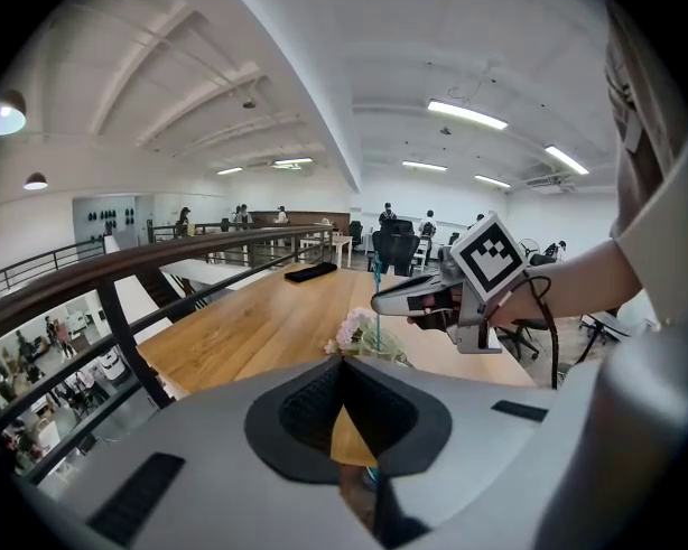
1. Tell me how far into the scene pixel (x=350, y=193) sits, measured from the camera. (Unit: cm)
467.9 centimetres from the camera.
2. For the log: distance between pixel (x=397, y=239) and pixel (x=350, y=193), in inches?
roughly 146.6 inches
